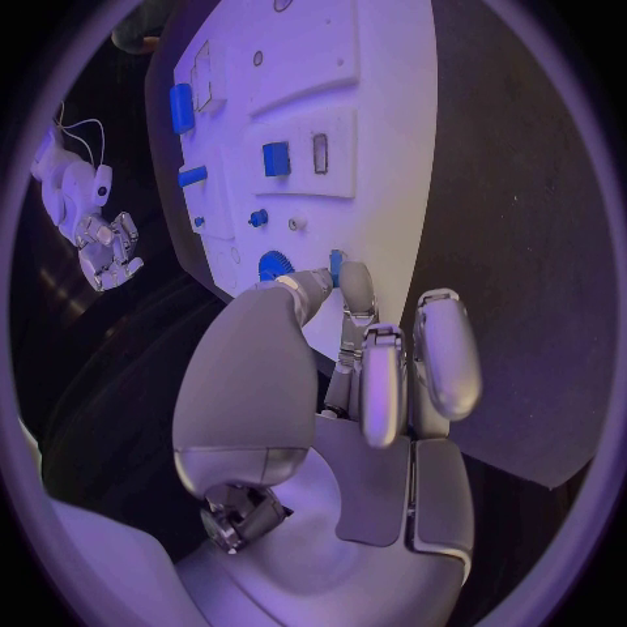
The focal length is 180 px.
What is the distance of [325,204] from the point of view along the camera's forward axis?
0.135 meters

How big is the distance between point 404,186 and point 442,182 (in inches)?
1.03

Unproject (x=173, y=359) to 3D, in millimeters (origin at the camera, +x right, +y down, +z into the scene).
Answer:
(-534, 135, 522)

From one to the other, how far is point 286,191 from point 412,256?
0.114m

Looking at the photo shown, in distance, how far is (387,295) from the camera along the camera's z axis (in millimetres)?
143

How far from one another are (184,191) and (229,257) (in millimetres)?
146

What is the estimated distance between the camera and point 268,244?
0.196m

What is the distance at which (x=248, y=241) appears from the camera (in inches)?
8.39

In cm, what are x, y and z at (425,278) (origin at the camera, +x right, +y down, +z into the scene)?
(8.5, -2.2, 12.0)

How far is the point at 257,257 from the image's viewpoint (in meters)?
0.219

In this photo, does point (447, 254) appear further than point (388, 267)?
No

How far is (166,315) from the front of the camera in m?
0.657

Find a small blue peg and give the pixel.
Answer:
[335, 265]

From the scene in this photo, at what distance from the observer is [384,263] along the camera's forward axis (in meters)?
0.132

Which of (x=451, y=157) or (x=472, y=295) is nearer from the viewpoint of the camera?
(x=451, y=157)

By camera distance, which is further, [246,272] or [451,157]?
[246,272]

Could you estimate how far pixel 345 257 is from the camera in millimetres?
149

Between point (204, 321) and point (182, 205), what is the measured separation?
0.418m
